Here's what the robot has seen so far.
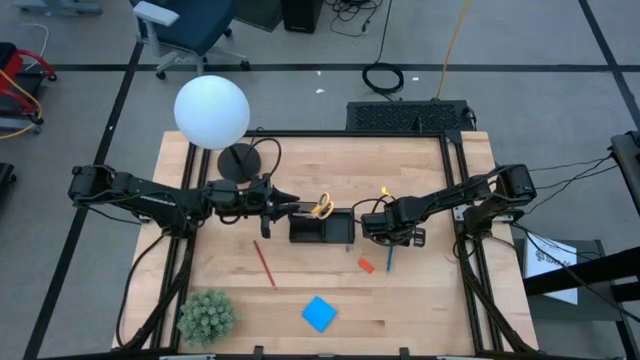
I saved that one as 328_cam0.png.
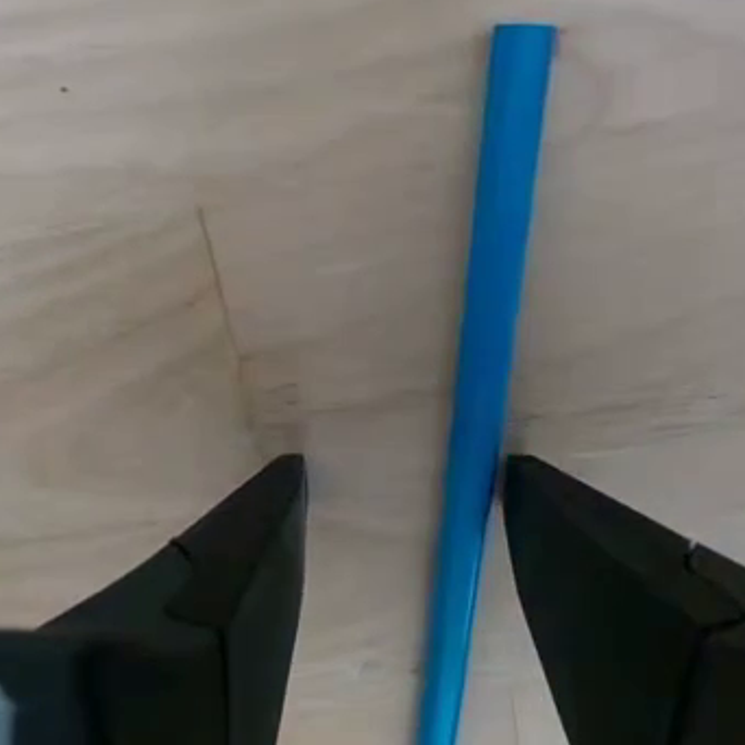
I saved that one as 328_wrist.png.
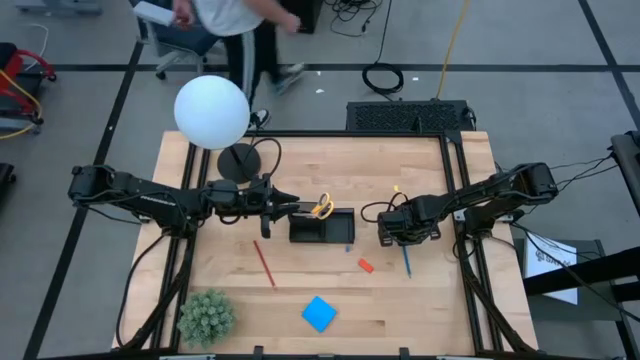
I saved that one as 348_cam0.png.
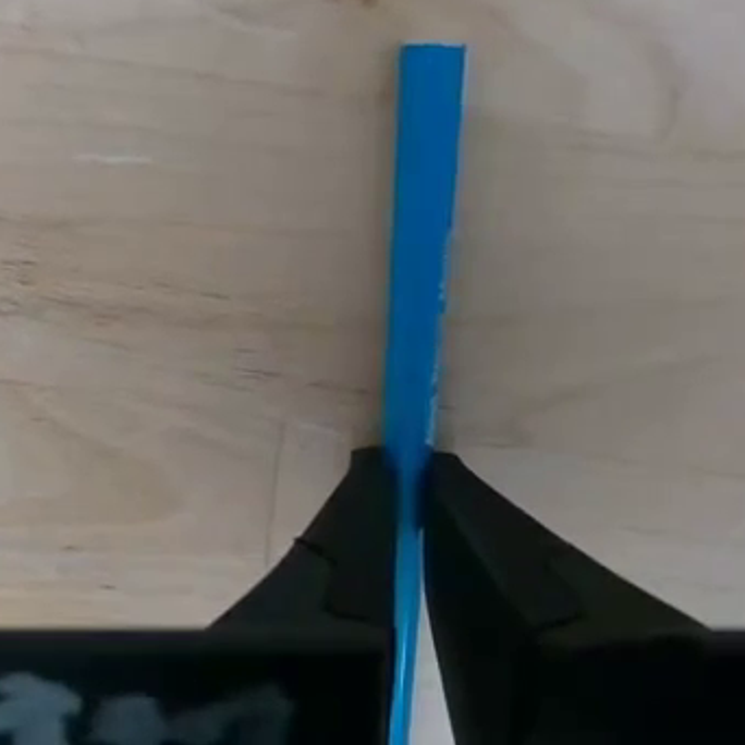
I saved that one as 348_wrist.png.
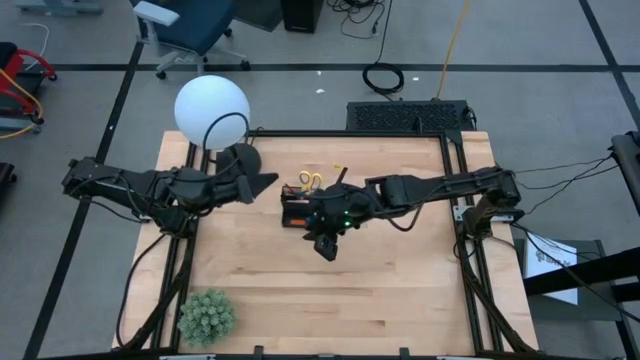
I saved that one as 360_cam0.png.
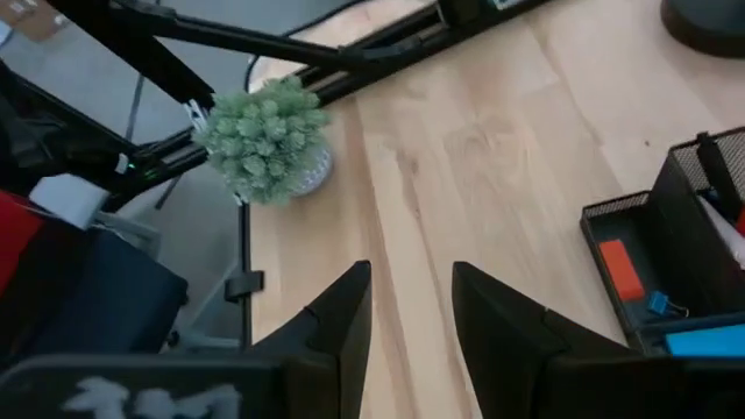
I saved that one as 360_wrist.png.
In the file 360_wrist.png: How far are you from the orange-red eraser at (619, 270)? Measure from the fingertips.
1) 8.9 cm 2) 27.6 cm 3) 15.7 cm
2) 27.6 cm
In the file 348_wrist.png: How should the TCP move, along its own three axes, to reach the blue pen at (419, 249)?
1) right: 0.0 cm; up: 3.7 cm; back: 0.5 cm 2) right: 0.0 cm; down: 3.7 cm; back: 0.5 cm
1) right: 0.0 cm; up: 3.7 cm; back: 0.5 cm
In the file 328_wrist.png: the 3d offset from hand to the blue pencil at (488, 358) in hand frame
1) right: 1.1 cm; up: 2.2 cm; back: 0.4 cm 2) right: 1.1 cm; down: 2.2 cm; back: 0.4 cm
1) right: 1.1 cm; up: 2.2 cm; back: 0.4 cm
